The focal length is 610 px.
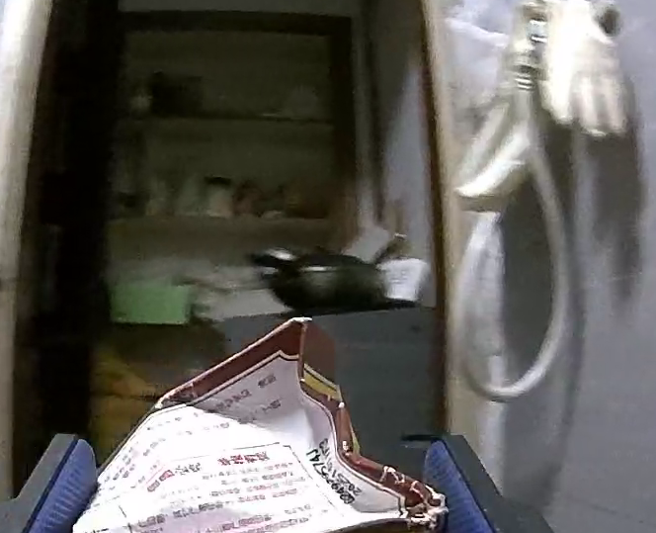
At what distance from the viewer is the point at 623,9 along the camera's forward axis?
2.151ft

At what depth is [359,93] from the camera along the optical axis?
2.16 m

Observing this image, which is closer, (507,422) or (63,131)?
(507,422)

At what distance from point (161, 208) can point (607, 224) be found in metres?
1.65

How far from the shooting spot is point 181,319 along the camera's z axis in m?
1.88

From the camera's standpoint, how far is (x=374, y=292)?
1.45 meters

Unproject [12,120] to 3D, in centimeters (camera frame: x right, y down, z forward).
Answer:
(-46.1, -22.2, 79.5)

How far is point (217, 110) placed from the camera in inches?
85.84

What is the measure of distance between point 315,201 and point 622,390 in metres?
1.59

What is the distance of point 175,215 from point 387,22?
0.98 m

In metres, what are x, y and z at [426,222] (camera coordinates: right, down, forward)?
(0.258, -0.116, 1.576)

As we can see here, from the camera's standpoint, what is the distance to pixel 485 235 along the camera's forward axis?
2.452ft

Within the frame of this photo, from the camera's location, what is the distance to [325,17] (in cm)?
226.2

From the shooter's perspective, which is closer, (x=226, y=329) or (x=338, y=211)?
(x=226, y=329)

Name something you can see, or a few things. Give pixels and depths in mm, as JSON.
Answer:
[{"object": "open doorway", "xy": [238, 220], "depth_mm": 2117}]

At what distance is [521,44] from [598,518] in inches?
25.03

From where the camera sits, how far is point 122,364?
169.3 cm

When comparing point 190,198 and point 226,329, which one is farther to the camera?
point 190,198
